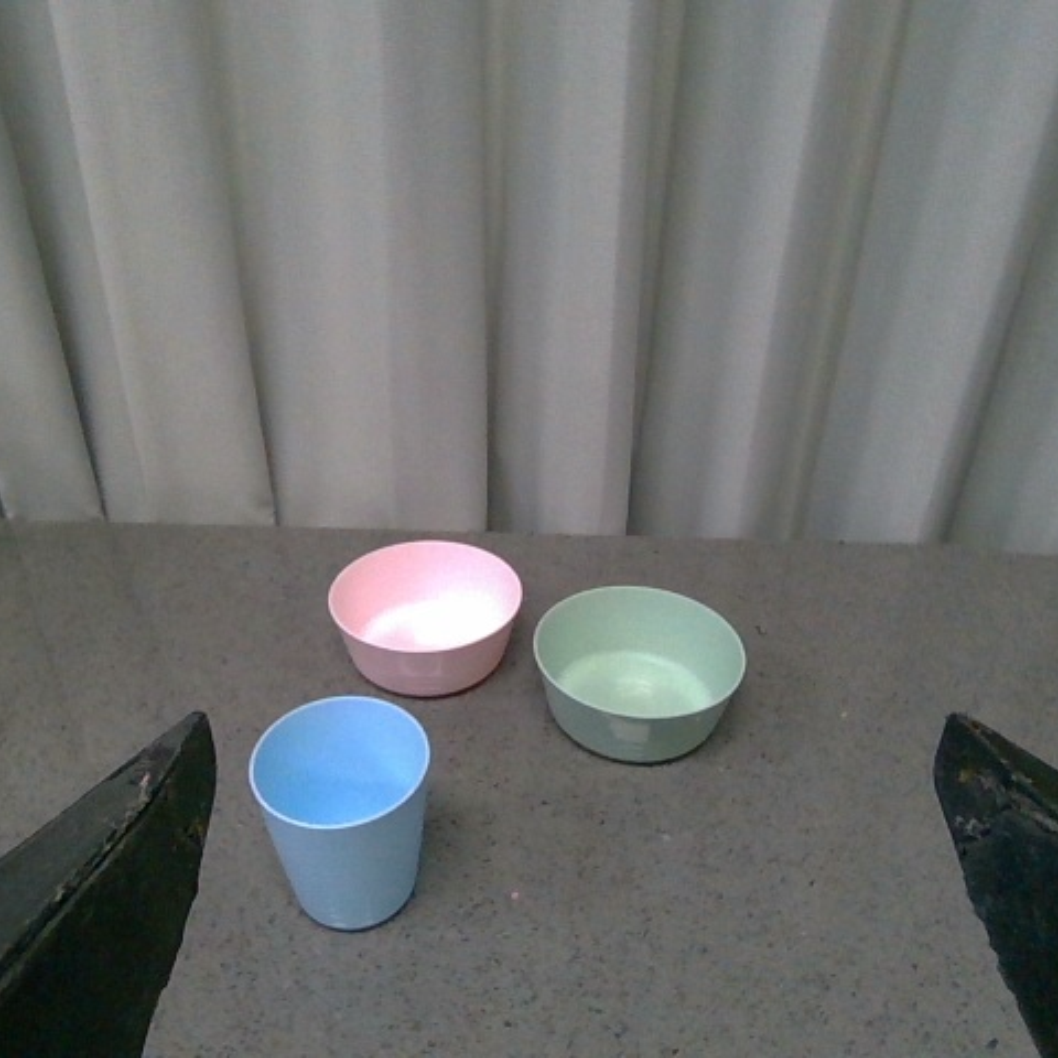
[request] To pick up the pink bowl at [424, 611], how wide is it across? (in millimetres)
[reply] 113 mm
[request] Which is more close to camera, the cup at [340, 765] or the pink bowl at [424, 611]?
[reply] the cup
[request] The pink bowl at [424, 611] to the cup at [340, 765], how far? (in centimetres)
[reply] 19.4 cm
